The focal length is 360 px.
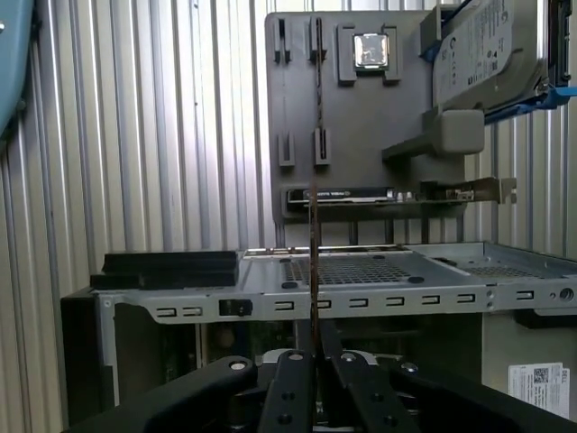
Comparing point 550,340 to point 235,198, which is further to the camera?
point 235,198

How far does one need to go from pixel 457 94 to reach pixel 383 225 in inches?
5.67

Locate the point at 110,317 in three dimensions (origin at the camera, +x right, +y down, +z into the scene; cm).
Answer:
(-10.7, 5.8, 21.1)

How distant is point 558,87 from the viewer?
217 millimetres

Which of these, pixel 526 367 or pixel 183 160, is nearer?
pixel 526 367

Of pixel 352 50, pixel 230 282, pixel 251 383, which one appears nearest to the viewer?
pixel 251 383

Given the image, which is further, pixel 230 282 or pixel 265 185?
pixel 265 185

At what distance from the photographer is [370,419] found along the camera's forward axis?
0.259ft

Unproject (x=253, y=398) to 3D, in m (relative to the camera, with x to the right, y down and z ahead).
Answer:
(-0.010, 0.051, 0.103)

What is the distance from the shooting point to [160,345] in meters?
0.358

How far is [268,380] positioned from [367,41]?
0.341m

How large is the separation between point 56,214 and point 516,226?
0.494 metres

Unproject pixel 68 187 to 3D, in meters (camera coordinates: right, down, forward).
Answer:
(-0.229, -0.035, 0.366)

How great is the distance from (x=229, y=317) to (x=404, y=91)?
291mm

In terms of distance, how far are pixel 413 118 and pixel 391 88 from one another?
0.038 meters

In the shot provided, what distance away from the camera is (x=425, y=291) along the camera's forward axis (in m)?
0.213

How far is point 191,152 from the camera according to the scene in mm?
370

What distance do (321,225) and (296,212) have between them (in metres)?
0.056

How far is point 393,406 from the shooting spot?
0.085 m

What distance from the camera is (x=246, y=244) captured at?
0.378 meters

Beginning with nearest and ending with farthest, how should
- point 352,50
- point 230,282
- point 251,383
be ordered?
point 251,383 → point 230,282 → point 352,50

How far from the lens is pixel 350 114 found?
0.366 metres

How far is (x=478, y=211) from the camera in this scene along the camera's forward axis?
38.7cm
